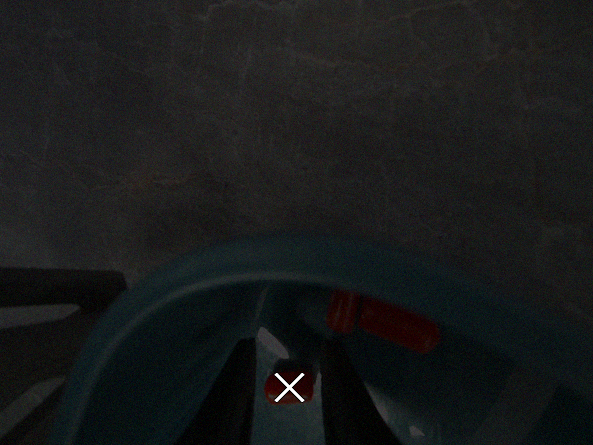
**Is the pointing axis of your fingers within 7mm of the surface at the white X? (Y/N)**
N.

